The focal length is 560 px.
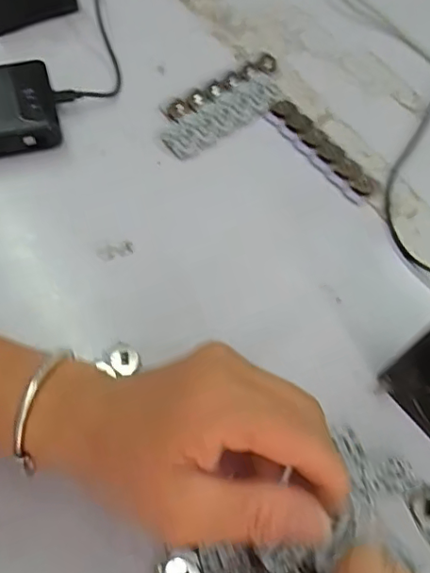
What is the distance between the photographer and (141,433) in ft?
0.703

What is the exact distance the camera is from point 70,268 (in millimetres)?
378

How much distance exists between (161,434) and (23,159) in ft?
0.921

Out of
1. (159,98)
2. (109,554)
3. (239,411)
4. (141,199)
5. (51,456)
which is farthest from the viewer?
(159,98)

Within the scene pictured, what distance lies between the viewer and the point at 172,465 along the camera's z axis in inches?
8.34

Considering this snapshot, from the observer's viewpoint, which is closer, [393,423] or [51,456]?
[51,456]

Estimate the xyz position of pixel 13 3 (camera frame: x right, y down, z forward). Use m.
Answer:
(-0.167, -0.233, 0.461)

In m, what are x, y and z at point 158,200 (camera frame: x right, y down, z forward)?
(-0.041, -0.062, 0.410)

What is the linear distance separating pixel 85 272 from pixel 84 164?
0.292ft

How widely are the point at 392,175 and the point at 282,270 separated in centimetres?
12.4

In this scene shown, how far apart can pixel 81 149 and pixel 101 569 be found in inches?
11.21

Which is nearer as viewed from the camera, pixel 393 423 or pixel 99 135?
pixel 393 423

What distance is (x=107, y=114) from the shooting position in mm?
437

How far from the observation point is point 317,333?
0.377 m

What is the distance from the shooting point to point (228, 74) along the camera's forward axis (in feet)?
1.528

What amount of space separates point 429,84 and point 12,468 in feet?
1.420

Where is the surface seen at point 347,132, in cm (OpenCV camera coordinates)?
(10.5, -12.2, 45.4)

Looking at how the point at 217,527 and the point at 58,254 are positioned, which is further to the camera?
the point at 58,254

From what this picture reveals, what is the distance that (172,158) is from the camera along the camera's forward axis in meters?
0.428

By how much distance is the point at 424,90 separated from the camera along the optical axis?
478mm

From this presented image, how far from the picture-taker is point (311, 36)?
19.73 inches

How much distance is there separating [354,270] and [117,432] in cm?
23.1

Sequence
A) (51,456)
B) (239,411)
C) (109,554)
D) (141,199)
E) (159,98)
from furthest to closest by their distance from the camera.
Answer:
(159,98) > (141,199) > (109,554) > (51,456) > (239,411)
